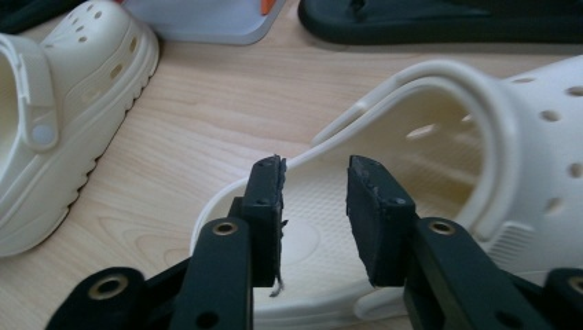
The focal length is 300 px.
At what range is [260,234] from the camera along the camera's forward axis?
0.076m

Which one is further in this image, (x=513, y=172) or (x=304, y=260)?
(x=304, y=260)

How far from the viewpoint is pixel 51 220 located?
244mm

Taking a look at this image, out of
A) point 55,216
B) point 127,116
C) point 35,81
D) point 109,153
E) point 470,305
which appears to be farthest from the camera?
point 127,116

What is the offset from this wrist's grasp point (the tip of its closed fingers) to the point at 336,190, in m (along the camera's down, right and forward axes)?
(0.011, 0.023, 0.095)

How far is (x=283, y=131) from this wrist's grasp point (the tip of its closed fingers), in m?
0.136

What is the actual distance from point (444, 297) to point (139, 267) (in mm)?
217

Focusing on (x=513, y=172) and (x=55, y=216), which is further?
(x=55, y=216)

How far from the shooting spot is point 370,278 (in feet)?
0.263

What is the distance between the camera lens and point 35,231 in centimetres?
23.5

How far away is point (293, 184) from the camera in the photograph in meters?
0.214

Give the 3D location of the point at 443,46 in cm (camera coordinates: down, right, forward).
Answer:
(-9.9, 12.8, 24.8)

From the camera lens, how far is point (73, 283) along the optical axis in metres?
0.221

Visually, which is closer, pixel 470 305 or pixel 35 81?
pixel 470 305

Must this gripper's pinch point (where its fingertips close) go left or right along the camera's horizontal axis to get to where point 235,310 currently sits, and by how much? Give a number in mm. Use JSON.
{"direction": "left", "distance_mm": 18}

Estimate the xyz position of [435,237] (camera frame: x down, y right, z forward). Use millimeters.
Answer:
(16, 33, 67)

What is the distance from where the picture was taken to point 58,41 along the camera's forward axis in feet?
0.845

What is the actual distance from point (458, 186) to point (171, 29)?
13.12 inches

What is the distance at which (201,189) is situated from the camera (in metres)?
0.235

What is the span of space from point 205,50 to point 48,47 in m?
0.135

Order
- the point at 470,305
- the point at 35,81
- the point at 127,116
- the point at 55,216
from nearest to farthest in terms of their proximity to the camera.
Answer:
the point at 470,305
the point at 35,81
the point at 55,216
the point at 127,116

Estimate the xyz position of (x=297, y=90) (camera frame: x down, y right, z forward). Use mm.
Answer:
(-65, 6, 263)

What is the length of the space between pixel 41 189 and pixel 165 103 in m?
0.124

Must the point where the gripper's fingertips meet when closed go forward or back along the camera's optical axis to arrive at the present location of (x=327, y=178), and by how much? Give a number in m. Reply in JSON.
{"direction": "forward", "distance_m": 0.093}

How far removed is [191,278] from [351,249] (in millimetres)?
146

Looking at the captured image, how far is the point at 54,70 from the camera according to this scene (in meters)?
0.236

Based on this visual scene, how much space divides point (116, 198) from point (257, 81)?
0.160m
